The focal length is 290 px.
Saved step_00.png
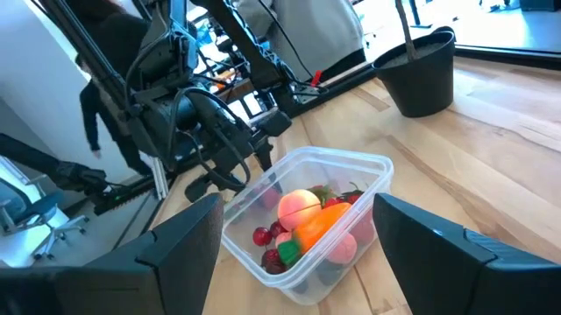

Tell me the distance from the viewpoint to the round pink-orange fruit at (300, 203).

about 0.3m

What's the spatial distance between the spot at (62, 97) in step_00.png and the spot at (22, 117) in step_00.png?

about 0.6m

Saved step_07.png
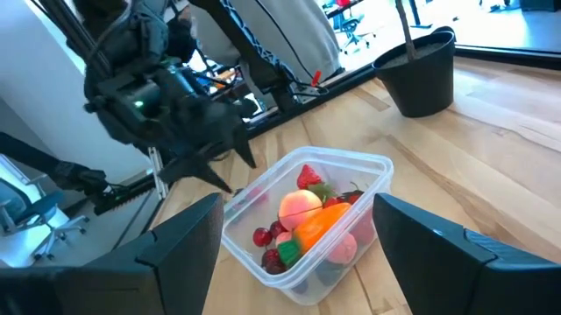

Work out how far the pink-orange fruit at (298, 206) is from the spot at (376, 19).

about 5.0m

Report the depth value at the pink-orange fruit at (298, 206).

about 0.3m

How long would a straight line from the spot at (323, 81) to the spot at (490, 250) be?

about 0.8m

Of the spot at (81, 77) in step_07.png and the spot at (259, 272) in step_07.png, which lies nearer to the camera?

the spot at (259, 272) in step_07.png

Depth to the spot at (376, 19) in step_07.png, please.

about 4.5m

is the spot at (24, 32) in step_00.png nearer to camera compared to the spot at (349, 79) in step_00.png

nope

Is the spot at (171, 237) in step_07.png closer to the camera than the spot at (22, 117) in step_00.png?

yep

